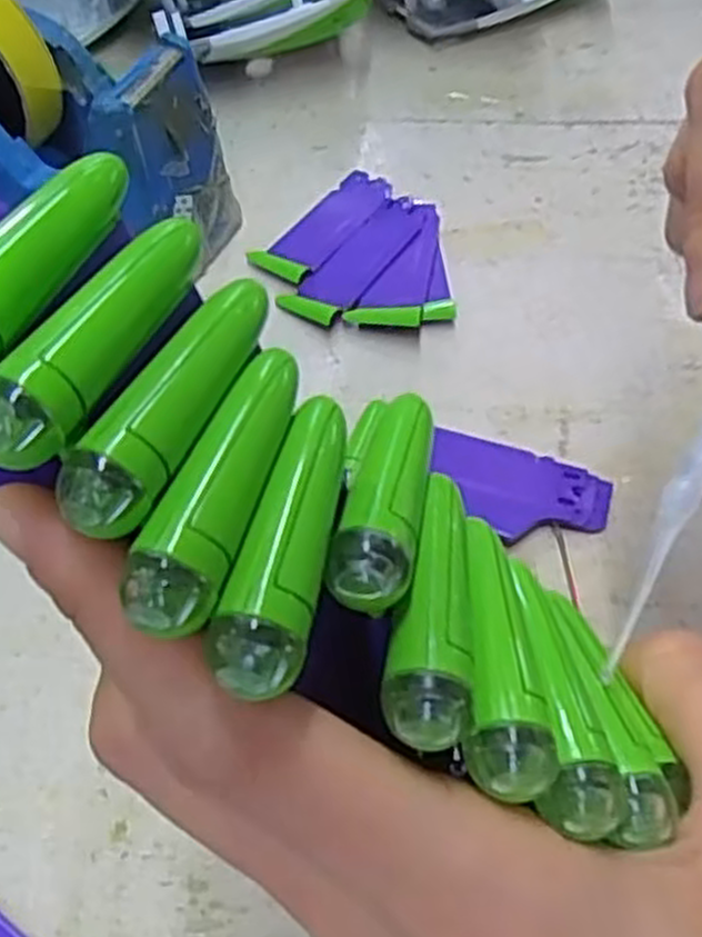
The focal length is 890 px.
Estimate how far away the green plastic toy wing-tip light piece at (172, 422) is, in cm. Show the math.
Opposite edges: (243, 278), (76, 531)
Physical span ≈ 4.1 cm
Apparent span = sqrt((243 - 76)^2 + (531 - 278)^2) = 303 px
Depth = focal length * physical span / apparent span = 890 * 4.1 / 303 = 12.0 cm
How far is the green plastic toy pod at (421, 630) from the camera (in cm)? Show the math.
Opposite edges: (437, 473), (421, 753)
Physical span ≈ 4.1 cm
Apparent span = sqrt((437 - 421)^2 + (753 - 473)^2) = 280 px
Depth = focal length * physical span / apparent span = 890 * 4.1 / 280 = 13.0 cm
